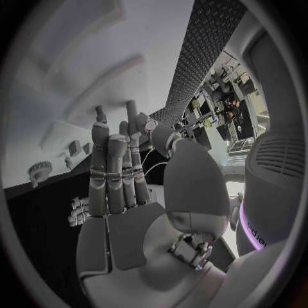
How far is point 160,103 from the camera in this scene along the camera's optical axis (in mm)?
187

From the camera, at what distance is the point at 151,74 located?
9.4 centimetres

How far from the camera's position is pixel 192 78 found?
0.150m

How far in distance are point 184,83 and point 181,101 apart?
0.102 metres

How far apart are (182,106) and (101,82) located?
1.021 ft

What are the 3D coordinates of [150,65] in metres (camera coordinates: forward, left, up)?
(0.081, 0.002, 0.082)

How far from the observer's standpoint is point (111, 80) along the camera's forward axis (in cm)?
7.2

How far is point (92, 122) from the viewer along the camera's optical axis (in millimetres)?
110

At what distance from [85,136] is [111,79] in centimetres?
10.4

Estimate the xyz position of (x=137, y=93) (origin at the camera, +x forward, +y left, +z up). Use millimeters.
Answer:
(118, 21, 72)

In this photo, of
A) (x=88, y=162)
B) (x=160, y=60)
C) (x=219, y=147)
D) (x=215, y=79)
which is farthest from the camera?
(x=219, y=147)

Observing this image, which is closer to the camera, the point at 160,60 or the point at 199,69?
the point at 160,60

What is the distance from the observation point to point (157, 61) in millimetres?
79

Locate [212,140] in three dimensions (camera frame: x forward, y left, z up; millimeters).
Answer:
(2445, -2045, 352)

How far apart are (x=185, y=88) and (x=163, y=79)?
0.101 meters

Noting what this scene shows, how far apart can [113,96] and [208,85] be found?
97.62 inches

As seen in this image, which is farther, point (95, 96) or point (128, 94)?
point (128, 94)

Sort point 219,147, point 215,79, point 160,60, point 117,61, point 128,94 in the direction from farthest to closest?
point 219,147 → point 215,79 → point 128,94 → point 160,60 → point 117,61

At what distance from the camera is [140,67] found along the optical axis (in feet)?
0.251

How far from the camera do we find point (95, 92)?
71mm

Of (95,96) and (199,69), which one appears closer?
(95,96)

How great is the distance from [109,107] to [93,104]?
2.6cm

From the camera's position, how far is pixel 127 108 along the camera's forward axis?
116 mm
